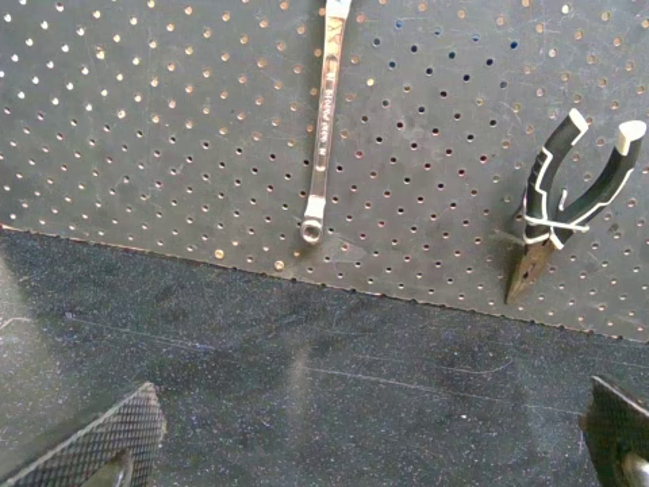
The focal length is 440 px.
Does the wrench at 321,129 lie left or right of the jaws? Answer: Left.
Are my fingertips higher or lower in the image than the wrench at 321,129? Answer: Lower.
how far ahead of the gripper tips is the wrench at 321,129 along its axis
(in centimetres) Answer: Roughly 24.1 centimetres.
